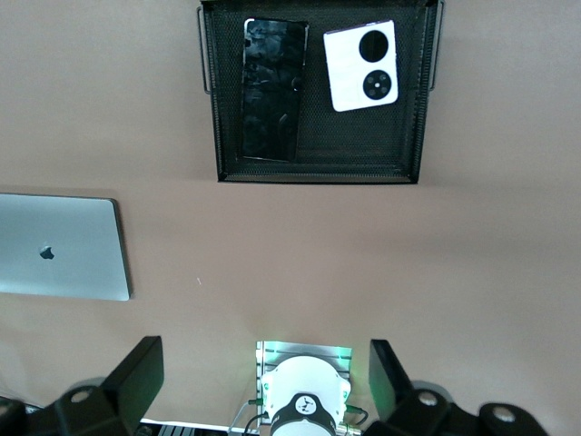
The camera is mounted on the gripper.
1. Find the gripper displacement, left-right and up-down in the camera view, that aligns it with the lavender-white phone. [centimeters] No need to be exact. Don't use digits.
right by nine centimetres and up by twenty centimetres
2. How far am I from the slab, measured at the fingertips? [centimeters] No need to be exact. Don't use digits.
thirty-two centimetres
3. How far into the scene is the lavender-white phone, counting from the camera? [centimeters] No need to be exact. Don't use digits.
thirty-eight centimetres
